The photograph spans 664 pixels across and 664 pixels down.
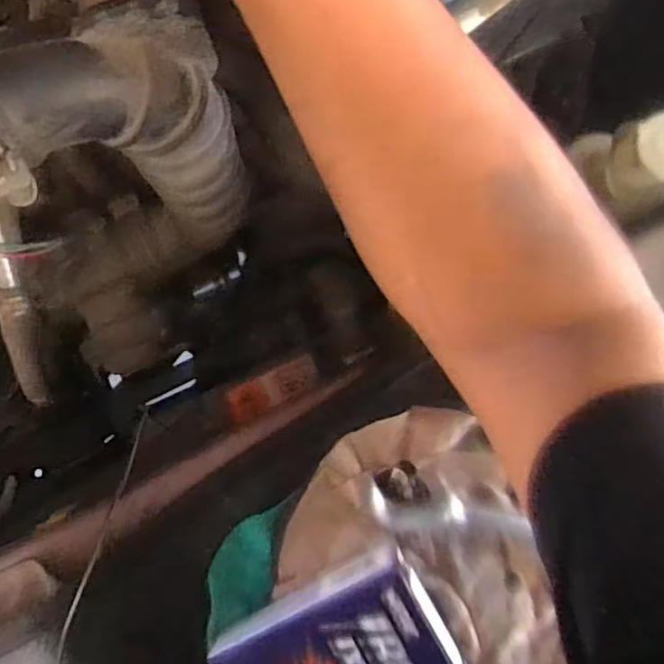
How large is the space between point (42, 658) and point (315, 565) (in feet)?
0.432

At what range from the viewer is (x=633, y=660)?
0.190m

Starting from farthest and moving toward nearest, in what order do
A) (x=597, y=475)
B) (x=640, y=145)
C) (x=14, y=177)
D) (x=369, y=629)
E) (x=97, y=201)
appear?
(x=97, y=201)
(x=640, y=145)
(x=369, y=629)
(x=14, y=177)
(x=597, y=475)

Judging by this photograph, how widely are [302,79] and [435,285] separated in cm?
9.2

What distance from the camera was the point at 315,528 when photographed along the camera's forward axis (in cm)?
30.5

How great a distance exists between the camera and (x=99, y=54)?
23.7cm

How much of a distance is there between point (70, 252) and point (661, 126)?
375 millimetres

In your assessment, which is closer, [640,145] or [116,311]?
[640,145]

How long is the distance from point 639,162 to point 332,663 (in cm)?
28.6

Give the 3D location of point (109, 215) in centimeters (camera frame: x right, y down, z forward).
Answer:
(-16.0, -8.5, 43.3)

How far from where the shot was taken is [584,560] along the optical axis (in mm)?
201

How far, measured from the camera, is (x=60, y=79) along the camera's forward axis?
23.4 centimetres

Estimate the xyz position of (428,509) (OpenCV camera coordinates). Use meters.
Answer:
(0.045, 0.082, 0.295)

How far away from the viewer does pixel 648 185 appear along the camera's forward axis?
31.5cm

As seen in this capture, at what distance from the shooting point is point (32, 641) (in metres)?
0.300

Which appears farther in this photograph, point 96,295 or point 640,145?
point 96,295

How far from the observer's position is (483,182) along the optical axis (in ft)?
0.671

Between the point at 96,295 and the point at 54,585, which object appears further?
the point at 96,295

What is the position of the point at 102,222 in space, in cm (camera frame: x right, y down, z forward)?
(-16.4, -8.0, 43.0)

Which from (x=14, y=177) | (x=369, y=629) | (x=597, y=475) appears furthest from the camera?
(x=369, y=629)

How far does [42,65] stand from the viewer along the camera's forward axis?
0.752ft

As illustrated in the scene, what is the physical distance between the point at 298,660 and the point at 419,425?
11.6 cm

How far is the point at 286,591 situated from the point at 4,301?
21.9 cm
